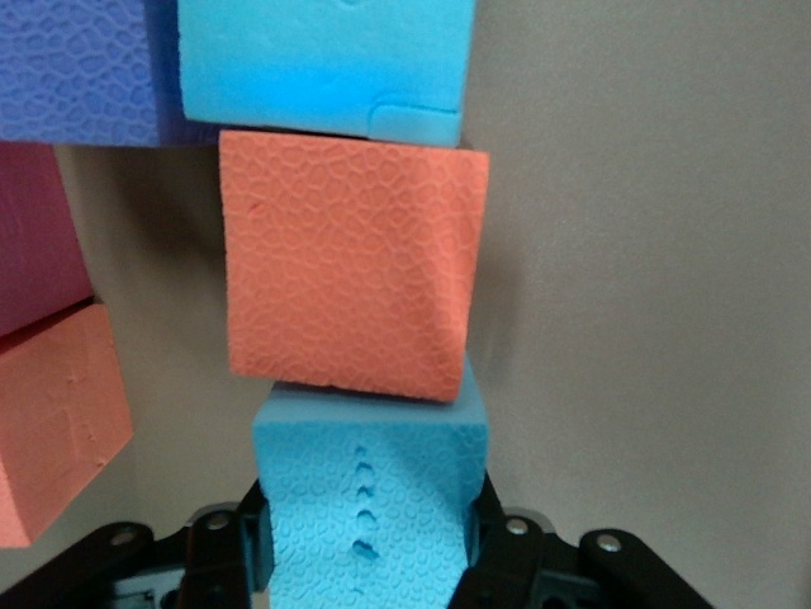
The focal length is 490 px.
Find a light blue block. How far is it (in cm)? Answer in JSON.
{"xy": [364, 69], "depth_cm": 10.0}
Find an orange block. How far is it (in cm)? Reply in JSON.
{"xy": [352, 234], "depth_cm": 10.9}
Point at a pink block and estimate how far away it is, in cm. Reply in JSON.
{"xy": [43, 275], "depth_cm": 16.4}
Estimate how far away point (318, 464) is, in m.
0.12
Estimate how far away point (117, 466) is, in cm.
21.3
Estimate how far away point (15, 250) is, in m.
0.15
